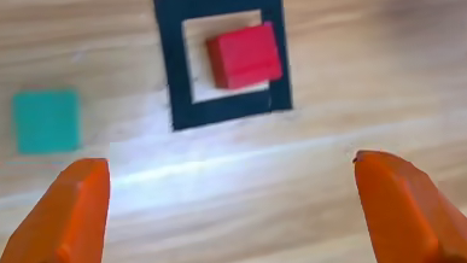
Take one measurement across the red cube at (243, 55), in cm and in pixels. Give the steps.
Physical size ≈ 4.0 cm
Edge pixels: (237, 30), (251, 85)
Apparent size = √((251 - 237)² + (85 - 30)²) = 57 px
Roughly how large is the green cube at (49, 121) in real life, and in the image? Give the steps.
Physical size ≈ 4.0 cm
Edge pixels: (14, 123), (78, 120)
Apparent size = √((78 - 14)² + (123 - 120)²) = 64 px
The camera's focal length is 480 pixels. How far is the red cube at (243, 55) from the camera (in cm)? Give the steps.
Distance = focal length × physical size / apparent size = 480 × 4.0 / 57 = 33.7 cm
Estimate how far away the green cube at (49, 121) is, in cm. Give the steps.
Distance = focal length × physical size / apparent size = 480 × 4.0 / 64 = 30.0 cm
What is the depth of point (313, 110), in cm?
39.6
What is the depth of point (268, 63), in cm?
34.1
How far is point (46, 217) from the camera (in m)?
0.106
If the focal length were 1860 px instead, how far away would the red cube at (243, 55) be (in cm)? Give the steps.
Distance = focal length × physical size / apparent size = 1860 × 4.0 / 57 = 130.5 cm
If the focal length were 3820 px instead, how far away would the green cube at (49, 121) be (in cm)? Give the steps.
Distance = focal length × physical size / apparent size = 3820 × 4.0 / 64 = 238.8 cm
